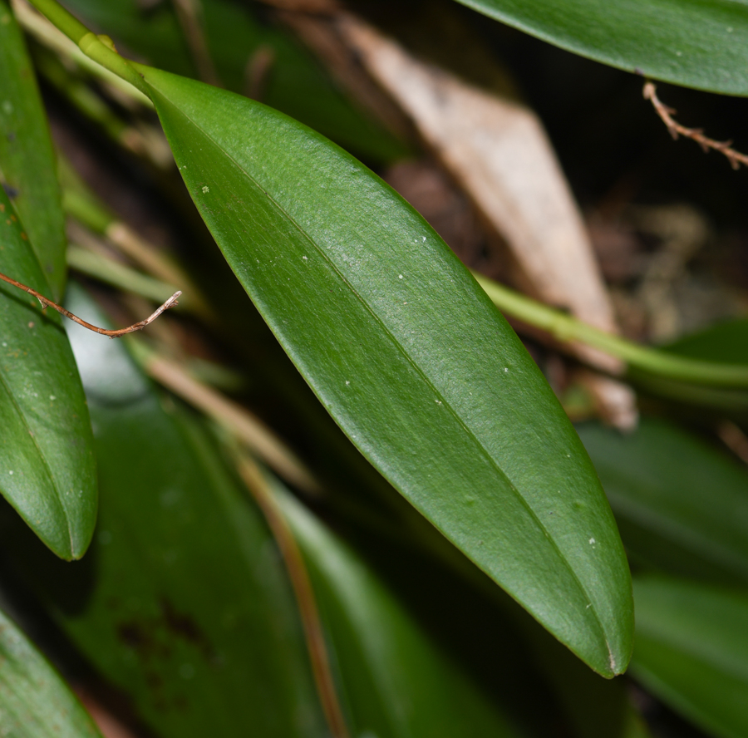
need width of the green stem seen at 120,276
In mm, please. Answer: That'd be about 3 millimetres.
Report the point-to-point distance between the dry plant stalk seen at 233,422 and the leaf midrib seen at 407,357. In mm, please. Answer: It's about 50 millimetres.
From the image, estimate how long the pale dried leaf fragment really is. In mm, please. Answer: Maybe 80 millimetres.
